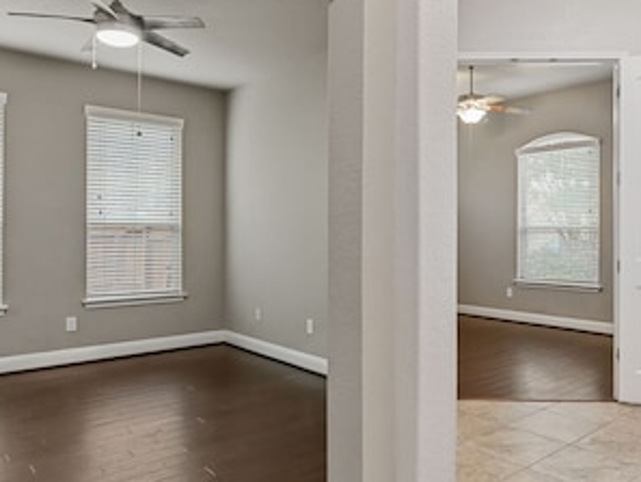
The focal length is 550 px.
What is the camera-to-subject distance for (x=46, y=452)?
3433 millimetres

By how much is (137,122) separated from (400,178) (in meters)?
4.68

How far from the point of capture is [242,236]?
20.3 ft

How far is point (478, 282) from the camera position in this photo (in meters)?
7.78

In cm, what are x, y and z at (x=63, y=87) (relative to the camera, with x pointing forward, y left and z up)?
(567, 234, 145)

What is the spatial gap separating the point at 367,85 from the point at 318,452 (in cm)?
215

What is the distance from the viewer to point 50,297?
563 centimetres

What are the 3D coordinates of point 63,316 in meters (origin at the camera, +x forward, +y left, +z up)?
(5.69, 2.34, -0.71)

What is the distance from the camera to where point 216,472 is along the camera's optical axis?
3.00 metres

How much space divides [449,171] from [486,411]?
2282mm

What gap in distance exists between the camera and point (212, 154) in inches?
255

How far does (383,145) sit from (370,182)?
5.8 inches

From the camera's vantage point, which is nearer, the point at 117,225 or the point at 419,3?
the point at 419,3

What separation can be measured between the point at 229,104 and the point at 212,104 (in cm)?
19

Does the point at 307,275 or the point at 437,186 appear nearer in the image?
the point at 437,186

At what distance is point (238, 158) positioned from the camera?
6.24 metres

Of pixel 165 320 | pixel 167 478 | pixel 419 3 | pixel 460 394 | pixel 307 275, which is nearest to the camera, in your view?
pixel 419 3

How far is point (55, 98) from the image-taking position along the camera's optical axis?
563cm

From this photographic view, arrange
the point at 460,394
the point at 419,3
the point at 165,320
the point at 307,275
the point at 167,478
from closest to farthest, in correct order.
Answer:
the point at 419,3
the point at 167,478
the point at 460,394
the point at 307,275
the point at 165,320

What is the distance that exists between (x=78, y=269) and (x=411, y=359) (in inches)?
182

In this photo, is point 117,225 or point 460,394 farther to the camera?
point 117,225

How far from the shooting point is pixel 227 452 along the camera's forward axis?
3.26 m

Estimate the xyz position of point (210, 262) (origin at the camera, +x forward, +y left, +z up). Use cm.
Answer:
(647, 116, -24)
